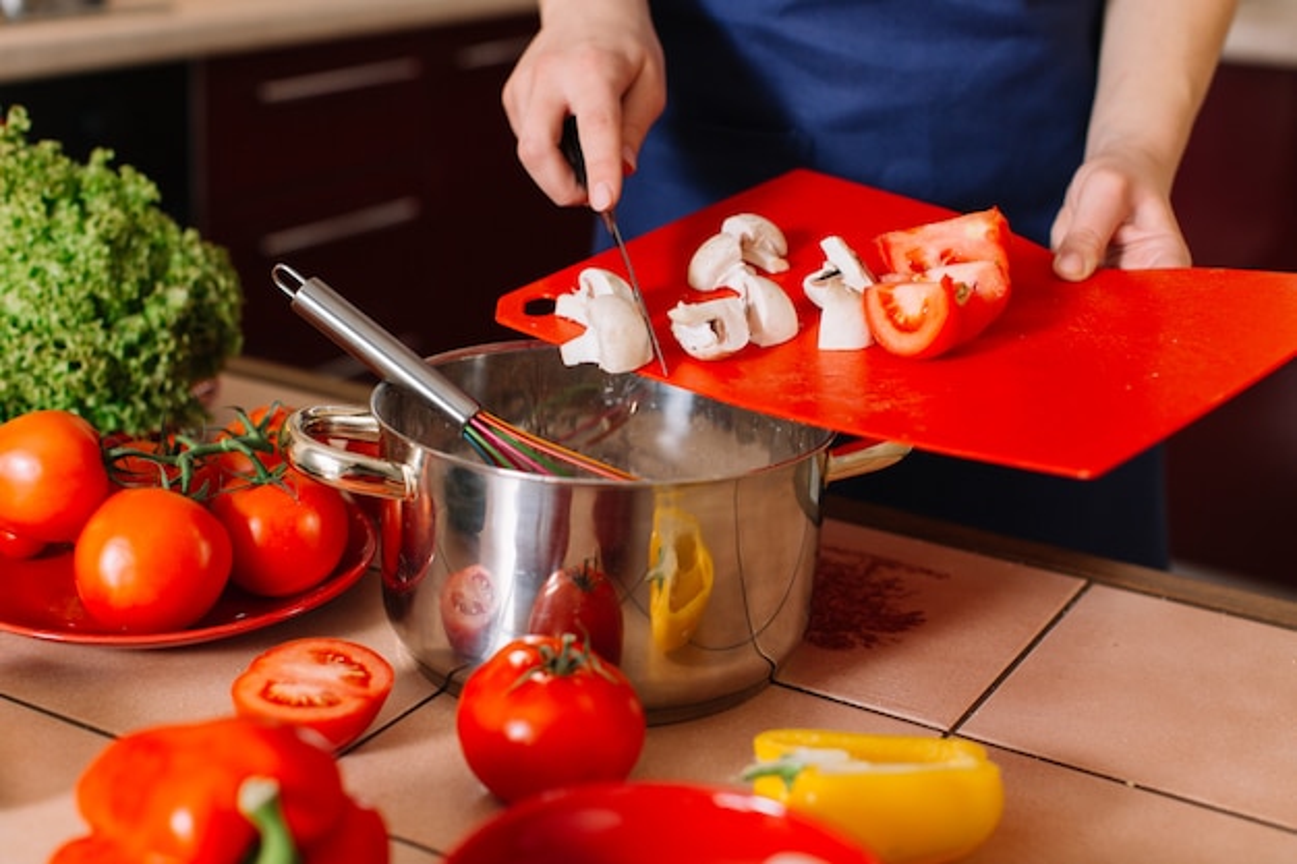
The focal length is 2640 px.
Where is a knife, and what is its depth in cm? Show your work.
Pixel: (614, 233)
Edges: (564, 121), (668, 373)
Size in the image = sqrt((668 - 564)^2 + (373 - 121)^2) = 273 px
Actual size ≈ 14.8 cm
Depth = focal length * actual size / size in the image = 2640 * 14.8 / 273 = 143.1 cm
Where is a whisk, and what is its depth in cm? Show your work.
Pixel: (434, 384)
Edges: (272, 276), (632, 479)
Size in the image = sqrt((632 - 272)^2 + (479 - 276)^2) = 413 px
Actual size ≈ 19.6 cm
Depth = focal length * actual size / size in the image = 2640 * 19.6 / 413 = 125.3 cm
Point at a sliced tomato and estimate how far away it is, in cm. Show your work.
Pixel: (315, 686)
Edges: (233, 686), (390, 688)
Size in the image = sqrt((390 - 233)^2 + (688 - 686)^2) = 157 px
Actual size ≈ 7.0 cm
Depth = focal length * actual size / size in the image = 2640 * 7.0 / 157 = 117.7 cm
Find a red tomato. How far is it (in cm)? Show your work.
Pixel: (548, 717)
Edges: (456, 720), (643, 715)
Size in the image = sqrt((643 - 456)^2 + (720 - 715)^2) = 187 px
Actual size ≈ 7.8 cm
Depth = focal length * actual size / size in the image = 2640 * 7.8 / 187 = 110.1 cm
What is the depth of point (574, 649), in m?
1.132
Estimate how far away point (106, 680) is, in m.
1.237
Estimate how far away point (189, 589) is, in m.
1.231
